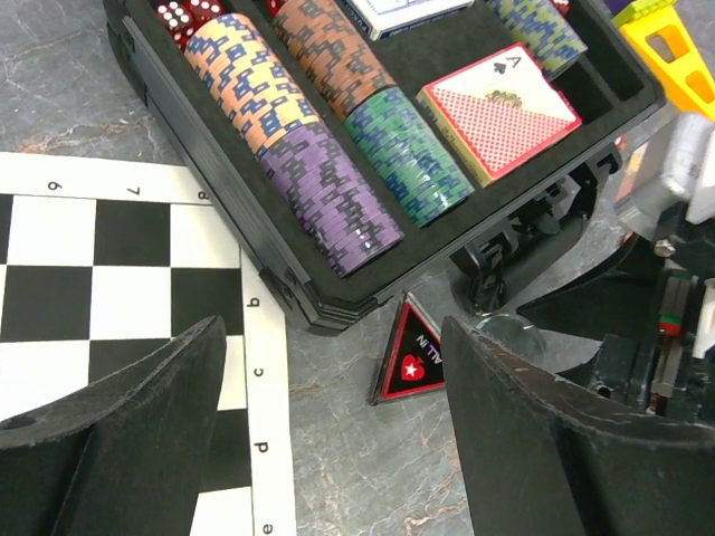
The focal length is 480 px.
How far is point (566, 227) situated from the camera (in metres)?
0.331

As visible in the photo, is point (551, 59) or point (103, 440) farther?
point (551, 59)

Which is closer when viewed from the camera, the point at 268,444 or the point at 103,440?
the point at 103,440

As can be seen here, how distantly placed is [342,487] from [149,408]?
18.7cm

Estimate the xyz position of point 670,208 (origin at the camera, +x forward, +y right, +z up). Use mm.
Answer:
(155, 99, 19)

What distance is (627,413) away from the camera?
0.081 m

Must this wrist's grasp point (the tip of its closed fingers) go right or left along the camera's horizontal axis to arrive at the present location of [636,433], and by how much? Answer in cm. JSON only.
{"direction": "right", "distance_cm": 4.5}

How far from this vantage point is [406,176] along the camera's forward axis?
240mm

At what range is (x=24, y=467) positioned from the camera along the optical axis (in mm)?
51

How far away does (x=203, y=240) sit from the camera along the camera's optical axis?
0.260 meters

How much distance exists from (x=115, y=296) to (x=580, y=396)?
0.217 m

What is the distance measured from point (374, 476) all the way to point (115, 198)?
0.201m

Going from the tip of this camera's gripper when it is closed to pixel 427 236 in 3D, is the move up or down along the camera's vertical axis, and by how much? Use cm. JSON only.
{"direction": "up", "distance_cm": 3.5}

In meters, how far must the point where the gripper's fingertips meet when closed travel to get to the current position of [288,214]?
0.089

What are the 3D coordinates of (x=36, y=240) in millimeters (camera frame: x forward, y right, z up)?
(228, -157, 13)

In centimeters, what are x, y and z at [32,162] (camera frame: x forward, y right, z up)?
(23.9, -16.6, 5.4)

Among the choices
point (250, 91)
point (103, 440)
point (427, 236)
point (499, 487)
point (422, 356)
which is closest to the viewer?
point (103, 440)

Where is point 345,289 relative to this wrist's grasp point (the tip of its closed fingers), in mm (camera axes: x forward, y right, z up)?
(71, 2, 9)

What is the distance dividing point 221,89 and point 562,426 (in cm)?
20.9

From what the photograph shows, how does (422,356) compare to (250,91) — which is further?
(422,356)

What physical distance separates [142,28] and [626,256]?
0.258 meters

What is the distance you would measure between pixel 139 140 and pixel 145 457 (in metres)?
0.225

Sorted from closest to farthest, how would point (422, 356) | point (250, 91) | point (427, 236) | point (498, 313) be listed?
point (250, 91)
point (427, 236)
point (422, 356)
point (498, 313)

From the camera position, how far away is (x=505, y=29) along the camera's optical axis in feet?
1.057

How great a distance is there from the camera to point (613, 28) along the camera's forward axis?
1.223 ft

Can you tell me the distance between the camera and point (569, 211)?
34.5 cm

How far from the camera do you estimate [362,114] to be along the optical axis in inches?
9.55
